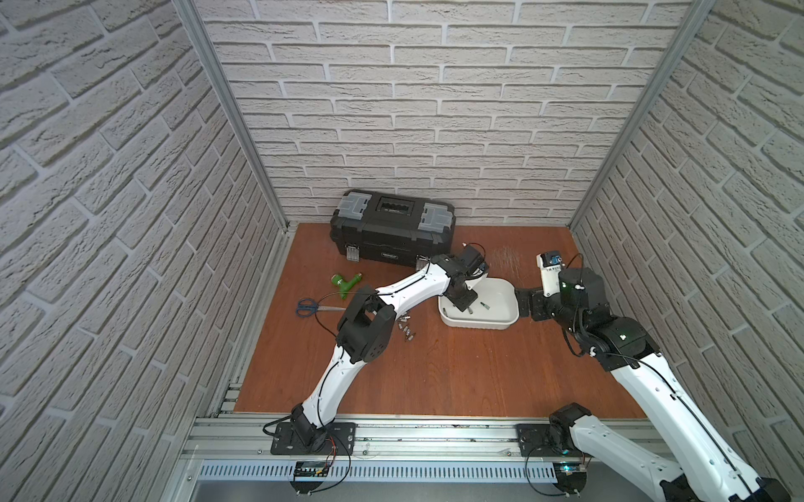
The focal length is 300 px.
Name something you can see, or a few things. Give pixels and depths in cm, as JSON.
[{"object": "white plastic storage box", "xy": [496, 306], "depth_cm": 98.4}, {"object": "blue handled scissors", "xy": [306, 307], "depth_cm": 98.7}, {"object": "aluminium front rail", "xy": [403, 450], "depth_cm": 74.1}, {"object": "black plastic toolbox", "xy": [368, 226], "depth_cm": 98.2}]
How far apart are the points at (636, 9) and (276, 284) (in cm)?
126.1
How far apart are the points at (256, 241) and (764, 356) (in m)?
1.343
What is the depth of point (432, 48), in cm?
78.0
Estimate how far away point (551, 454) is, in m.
0.730
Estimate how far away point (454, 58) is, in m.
0.796
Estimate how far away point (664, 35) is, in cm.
75.9
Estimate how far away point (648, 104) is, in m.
0.856
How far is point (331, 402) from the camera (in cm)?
62.3
